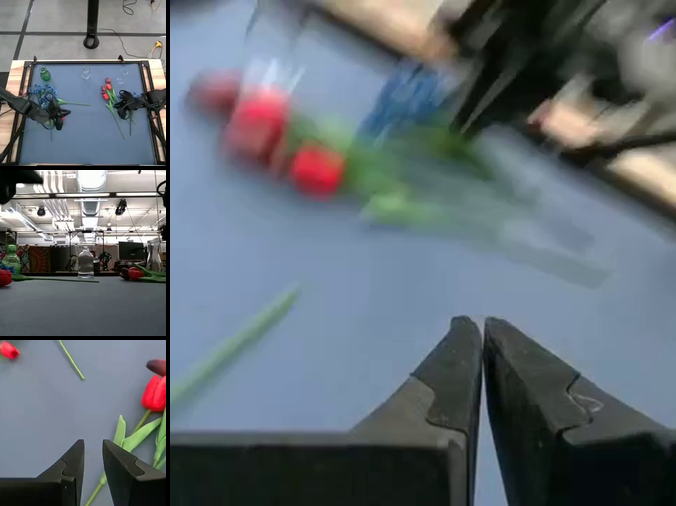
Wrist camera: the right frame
the long green stem at [171, 401] relative offset (hand frame) (cm; count left and up and forward as positive) = [15.9, -10.4, 11.0]
